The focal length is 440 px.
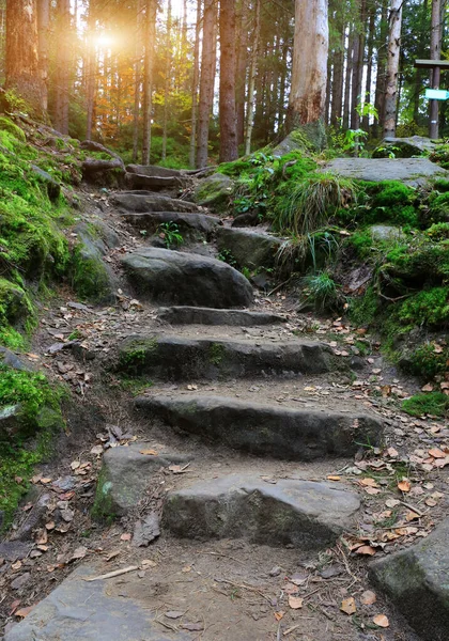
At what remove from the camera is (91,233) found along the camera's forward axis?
17.3 ft

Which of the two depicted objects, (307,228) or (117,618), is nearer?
(117,618)

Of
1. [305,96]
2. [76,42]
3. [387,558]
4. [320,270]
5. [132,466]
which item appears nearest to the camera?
[387,558]

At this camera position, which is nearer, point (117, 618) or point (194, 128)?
point (117, 618)

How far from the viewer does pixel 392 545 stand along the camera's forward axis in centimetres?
227

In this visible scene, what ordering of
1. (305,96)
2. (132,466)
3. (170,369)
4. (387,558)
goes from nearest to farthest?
(387,558) → (132,466) → (170,369) → (305,96)

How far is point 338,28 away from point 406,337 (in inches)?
668

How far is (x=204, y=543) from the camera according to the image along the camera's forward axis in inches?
96.2

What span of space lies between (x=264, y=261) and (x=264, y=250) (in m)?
0.15

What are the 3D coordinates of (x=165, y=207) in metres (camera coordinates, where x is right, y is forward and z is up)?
(-0.94, 7.02, 1.79)

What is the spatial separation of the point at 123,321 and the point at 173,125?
23.1 meters

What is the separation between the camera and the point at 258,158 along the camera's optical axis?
8344mm

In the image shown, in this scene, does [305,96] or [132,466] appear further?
[305,96]

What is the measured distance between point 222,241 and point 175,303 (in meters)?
1.78

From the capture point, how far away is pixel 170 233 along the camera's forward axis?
6.22 metres

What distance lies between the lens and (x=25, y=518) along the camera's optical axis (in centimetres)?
263

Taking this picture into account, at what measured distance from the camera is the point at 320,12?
877 centimetres

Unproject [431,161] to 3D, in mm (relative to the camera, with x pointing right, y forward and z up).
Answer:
(3350, 7176, 2571)

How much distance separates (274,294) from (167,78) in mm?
18365

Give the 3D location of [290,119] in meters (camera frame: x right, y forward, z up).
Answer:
(1.36, 9.13, 4.15)

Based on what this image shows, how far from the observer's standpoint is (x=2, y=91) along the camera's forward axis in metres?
6.87

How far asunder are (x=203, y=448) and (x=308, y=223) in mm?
3804

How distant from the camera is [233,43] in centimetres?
1060
